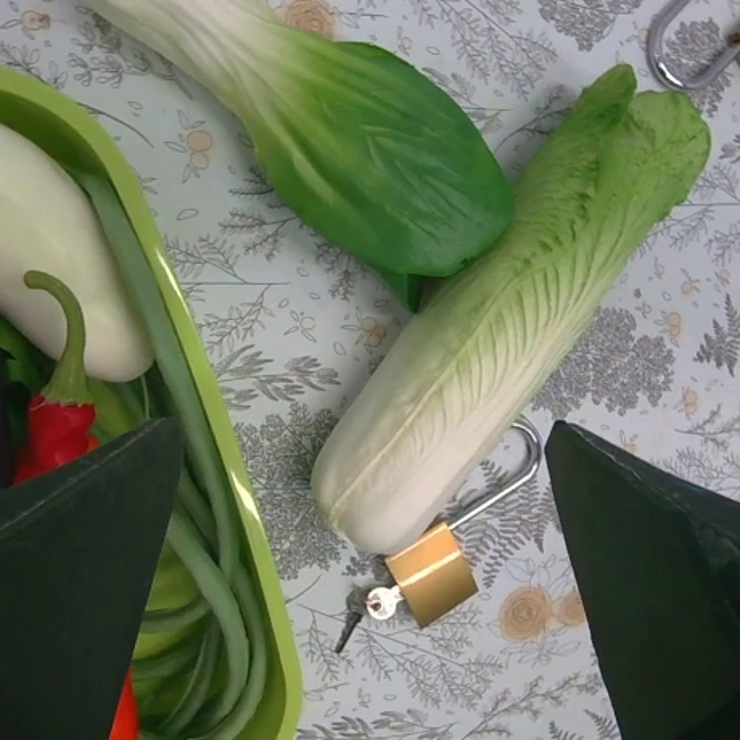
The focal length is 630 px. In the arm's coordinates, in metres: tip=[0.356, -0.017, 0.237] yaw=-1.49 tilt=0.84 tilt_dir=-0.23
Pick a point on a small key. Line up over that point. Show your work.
Small key: pixel (380, 604)
Going straight down, the gripper lands at: (245, 358)
Error right in the image ≈ 0.080 m
Error up in the image ≈ -0.155 m
Image right, in the arm's axes = (cos(yaw), sin(yaw)) = (cos(-1.49), sin(-1.49)) = (0.081, -0.997)
Image up, in the arm's axes = (-sin(yaw), cos(yaw)) = (0.997, 0.081)
Move = error right · image right + error up · image up = 0.080 · (0.081, -0.997) + (-0.155) · (0.997, 0.081) = (-0.148, -0.092) m
Goal = tip + move = (0.356, -0.017) + (-0.148, -0.092) = (0.208, -0.109) m
Length of the move = √((-0.148)² + (-0.092)²) = 0.174 m
Lined up to begin with (within 0.02 m)? 0.174 ≥ 0.02, so no
